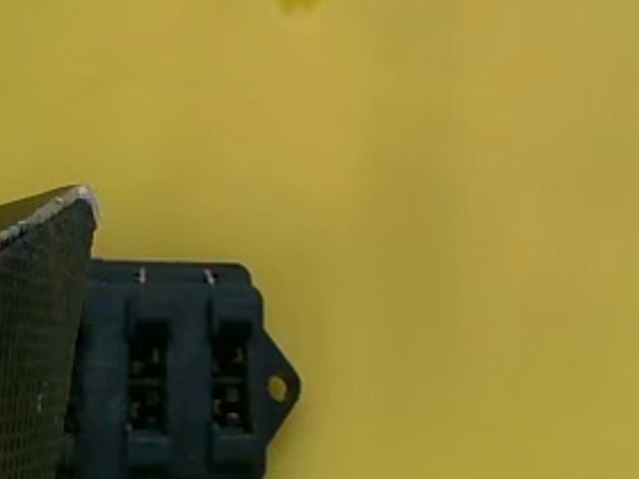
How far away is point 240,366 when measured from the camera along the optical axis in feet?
0.548

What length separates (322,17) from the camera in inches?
8.59

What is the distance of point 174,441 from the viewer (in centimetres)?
15.9

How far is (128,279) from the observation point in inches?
6.82

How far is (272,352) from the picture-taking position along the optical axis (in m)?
0.182

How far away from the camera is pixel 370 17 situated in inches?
8.75
